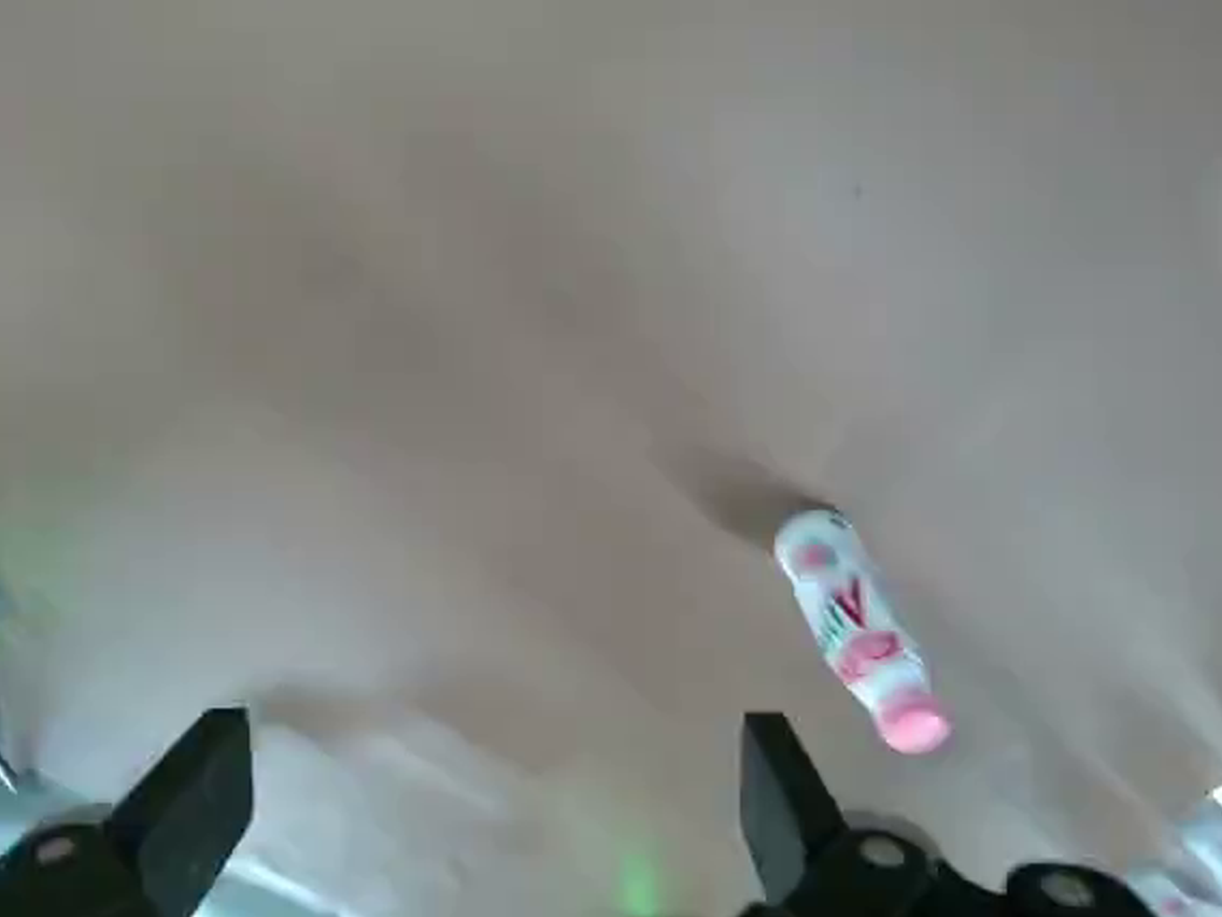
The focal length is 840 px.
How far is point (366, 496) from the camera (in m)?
0.65
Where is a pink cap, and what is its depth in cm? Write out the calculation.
Location: (913, 722)
Opposite edges: (882, 737), (941, 707)
Size in pixels = sqrt((941 - 882)**2 + (737 - 707)**2) = 66 px
Real size ~ 4.4 cm
Distance from the camera = focal length * real size / size in pixels = 840 * 4.4 / 66 = 56.0 cm
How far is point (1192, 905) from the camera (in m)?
1.05
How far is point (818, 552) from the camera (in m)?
0.65
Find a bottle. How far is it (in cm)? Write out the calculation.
Location: (874, 657)
Opposite edges: (796, 514), (923, 751)
Size in pixels = sqrt((923 - 796)**2 + (751 - 514)**2) = 269 px
Real size ~ 20.0 cm
Distance from the camera = focal length * real size / size in pixels = 840 * 20.0 / 269 = 62.5 cm
